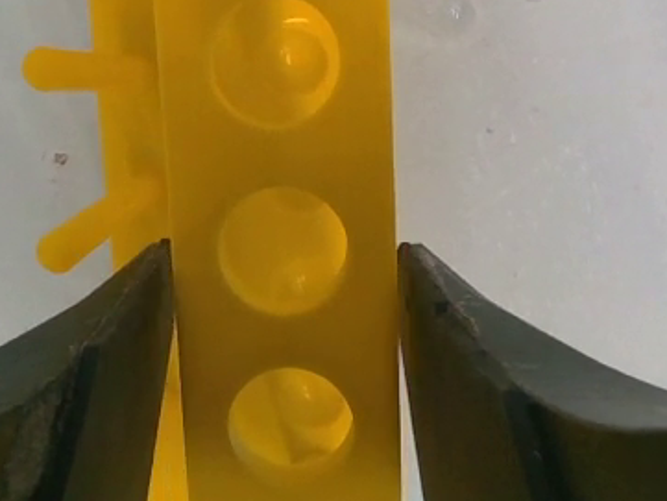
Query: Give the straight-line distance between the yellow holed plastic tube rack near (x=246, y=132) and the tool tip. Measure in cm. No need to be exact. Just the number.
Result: 4
